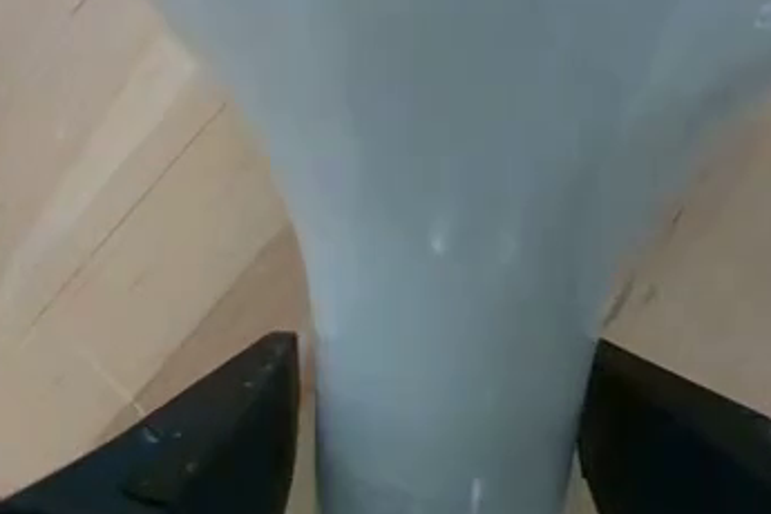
How big is the sideways gap from the hand to the frosted lightbulb at pixel [488, 148], and which way?
Right: 0.6 cm.

Using the camera on my hand, how far up or down is the frosted lightbulb at pixel [488, 148] from where I point?
Up: 3.7 cm.

